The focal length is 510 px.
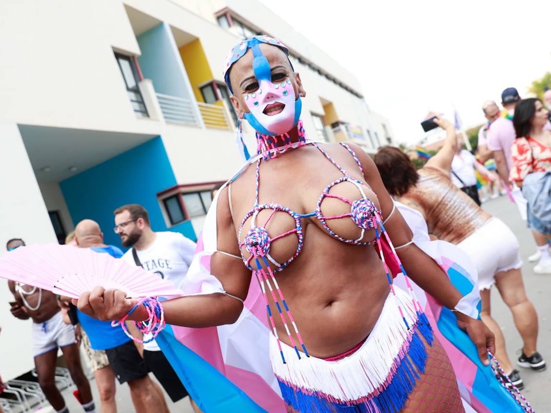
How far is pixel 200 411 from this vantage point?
4.23 metres

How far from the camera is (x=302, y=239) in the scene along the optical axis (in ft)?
5.92

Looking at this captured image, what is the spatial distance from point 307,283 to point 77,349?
4.33 meters

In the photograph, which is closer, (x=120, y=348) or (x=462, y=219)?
(x=462, y=219)

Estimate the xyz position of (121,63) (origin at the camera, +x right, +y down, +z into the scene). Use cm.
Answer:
(-351, -325, 1163)

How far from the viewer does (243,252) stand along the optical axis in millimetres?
1873

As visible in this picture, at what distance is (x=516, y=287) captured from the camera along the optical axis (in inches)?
137

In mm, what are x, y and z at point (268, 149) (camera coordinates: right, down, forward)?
(-27, -236, 2094)

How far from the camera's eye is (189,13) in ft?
48.4

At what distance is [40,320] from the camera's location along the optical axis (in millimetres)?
5229

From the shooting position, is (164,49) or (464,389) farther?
(164,49)

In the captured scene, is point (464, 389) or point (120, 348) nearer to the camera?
point (464, 389)

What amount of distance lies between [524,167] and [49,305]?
4784mm

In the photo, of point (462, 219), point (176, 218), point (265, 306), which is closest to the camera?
point (265, 306)

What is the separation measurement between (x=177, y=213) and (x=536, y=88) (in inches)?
2116

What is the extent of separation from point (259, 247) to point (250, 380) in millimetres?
844

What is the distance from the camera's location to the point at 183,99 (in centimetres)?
1346

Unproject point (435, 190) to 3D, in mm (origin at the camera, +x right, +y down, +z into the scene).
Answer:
(1079, -111, 3442)

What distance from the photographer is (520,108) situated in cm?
434

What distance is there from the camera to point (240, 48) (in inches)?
79.6

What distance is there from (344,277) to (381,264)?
0.78ft

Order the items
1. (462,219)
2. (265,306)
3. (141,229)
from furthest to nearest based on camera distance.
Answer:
(141,229), (462,219), (265,306)

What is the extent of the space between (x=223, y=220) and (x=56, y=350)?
13.7 ft
